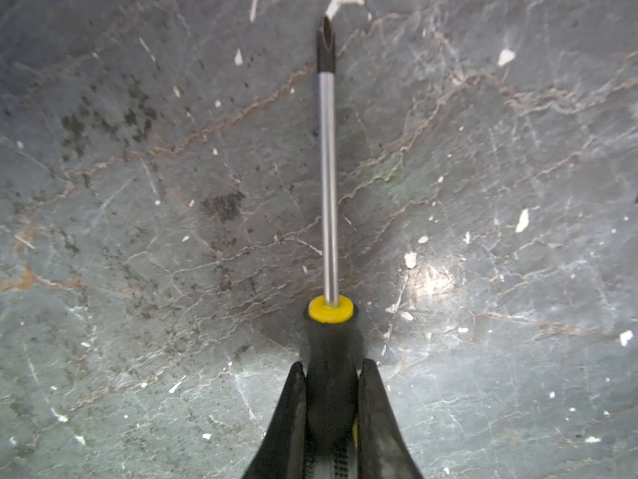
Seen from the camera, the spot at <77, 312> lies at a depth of 9 cm.
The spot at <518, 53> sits 6 cm from the camera.
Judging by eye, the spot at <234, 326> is 9 cm from the camera.
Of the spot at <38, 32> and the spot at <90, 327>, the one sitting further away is the spot at <90, 327>.
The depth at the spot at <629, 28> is 6 cm.
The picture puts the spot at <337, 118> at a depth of 7 cm.
